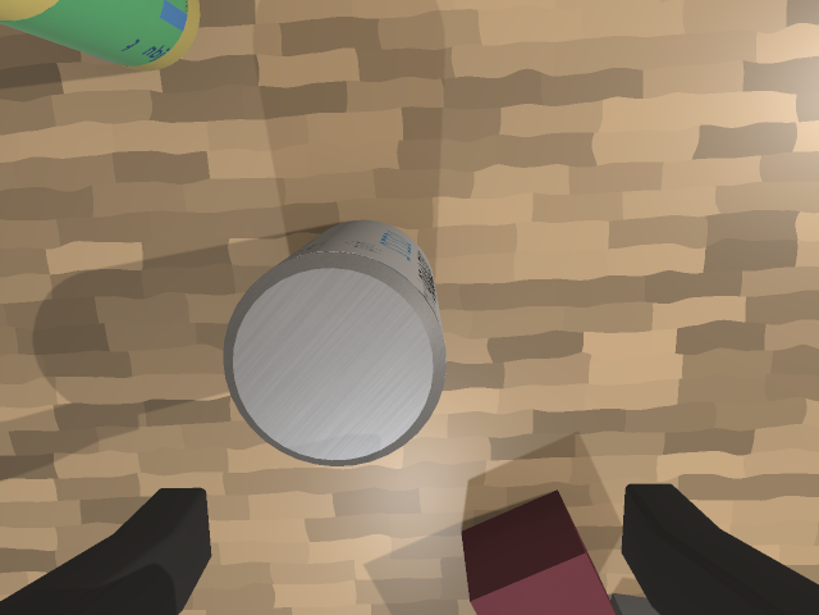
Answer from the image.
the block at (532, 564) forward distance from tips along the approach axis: 134 millimetres
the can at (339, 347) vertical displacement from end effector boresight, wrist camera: 20 millimetres up
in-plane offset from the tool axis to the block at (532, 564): 53 millimetres to the right, 99 millimetres down
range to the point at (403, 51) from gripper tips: 217 millimetres
